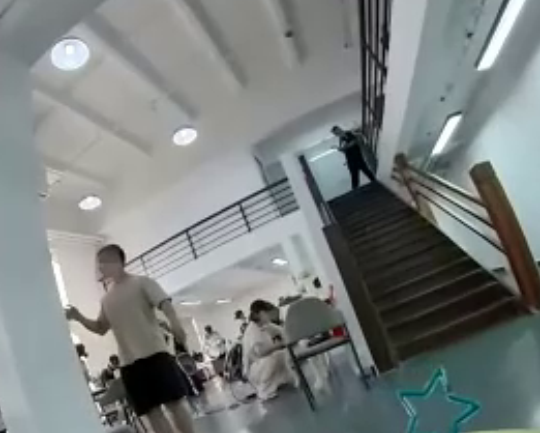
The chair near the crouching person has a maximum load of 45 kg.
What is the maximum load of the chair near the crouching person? Its maximum load is 45 kg.
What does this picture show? It shows a tilted view of a bright indoor space with several people, a staircase and an upper level with a railing.
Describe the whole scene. A person in a light T-shirt and dark shorts stands on the left of a white-walled room, while others sit or crouch further back near a chair. On the right, a dark staircase leads up to another level, where someone in dark clothes is standing. Round lights hang on the ceiling, and a teal star outline appears near the bottom right.
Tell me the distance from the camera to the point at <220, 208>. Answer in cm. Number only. 717
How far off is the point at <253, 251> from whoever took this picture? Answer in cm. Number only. 660
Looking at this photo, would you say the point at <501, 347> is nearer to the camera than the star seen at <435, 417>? No.
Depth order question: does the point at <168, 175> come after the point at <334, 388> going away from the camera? Yes.
